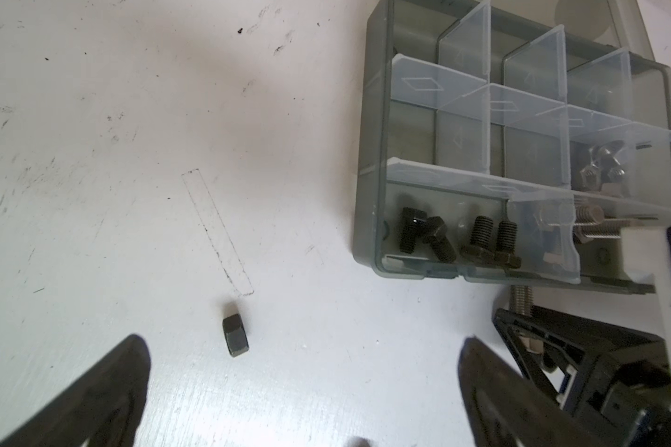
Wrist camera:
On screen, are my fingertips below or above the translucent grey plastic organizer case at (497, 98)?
Below
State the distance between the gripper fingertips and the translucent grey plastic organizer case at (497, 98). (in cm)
Approximately 23.3 cm
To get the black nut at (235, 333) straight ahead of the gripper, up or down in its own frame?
Down
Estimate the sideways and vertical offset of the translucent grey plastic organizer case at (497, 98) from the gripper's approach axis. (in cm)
Right: 14.8 cm / up: 3.1 cm
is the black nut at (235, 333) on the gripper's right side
No
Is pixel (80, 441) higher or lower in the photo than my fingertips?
Lower
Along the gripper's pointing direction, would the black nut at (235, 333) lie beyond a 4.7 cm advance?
Yes
